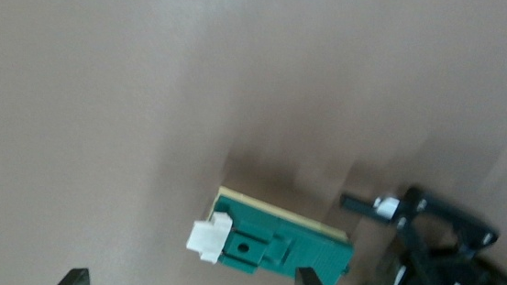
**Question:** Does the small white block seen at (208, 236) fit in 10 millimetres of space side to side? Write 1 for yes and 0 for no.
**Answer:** 0

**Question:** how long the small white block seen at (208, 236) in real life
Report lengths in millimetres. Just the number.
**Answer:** 37

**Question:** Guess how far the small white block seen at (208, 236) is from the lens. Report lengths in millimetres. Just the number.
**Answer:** 260

